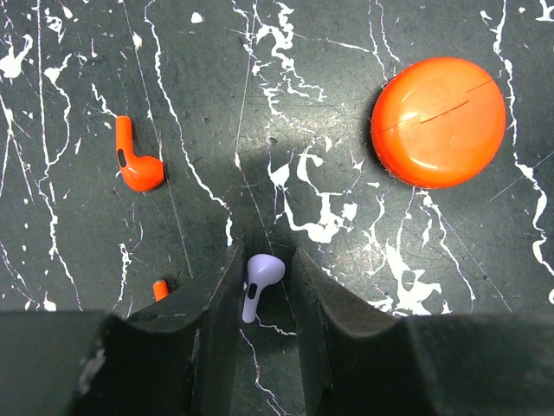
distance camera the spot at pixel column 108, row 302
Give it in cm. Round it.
Close to 16 cm.
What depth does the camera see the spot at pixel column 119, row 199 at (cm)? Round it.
15 cm.
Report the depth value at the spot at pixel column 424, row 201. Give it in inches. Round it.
It's 6 in away.
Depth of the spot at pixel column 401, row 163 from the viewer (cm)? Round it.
I'd estimate 13 cm.
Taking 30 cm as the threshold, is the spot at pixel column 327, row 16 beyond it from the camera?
No
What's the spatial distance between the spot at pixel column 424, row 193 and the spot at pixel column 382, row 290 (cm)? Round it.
Somewhere around 5 cm.
